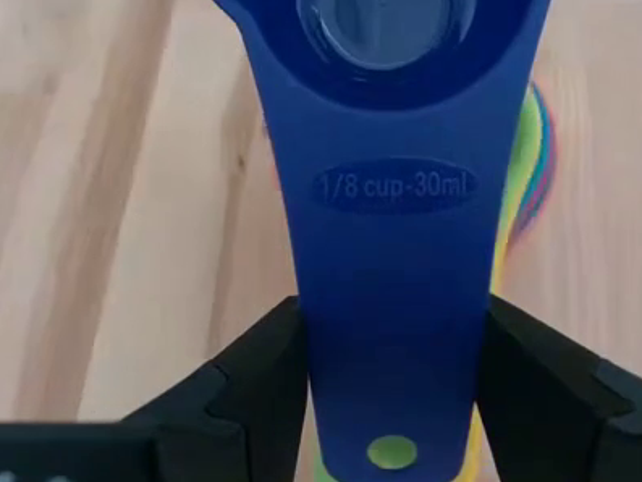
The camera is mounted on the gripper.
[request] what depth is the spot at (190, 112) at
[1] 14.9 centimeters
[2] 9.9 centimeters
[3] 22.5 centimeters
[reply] 3
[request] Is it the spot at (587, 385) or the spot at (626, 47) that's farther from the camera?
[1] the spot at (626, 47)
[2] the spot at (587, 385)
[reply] 1
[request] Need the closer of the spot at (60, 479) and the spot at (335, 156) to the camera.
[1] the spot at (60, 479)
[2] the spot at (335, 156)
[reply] 1
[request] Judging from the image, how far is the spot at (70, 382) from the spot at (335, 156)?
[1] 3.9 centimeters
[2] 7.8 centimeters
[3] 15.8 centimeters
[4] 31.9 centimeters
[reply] 3
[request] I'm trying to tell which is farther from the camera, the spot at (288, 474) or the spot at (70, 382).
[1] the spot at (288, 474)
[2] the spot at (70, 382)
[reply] 2
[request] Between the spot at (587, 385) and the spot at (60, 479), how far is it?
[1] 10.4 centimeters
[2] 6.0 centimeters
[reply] 2
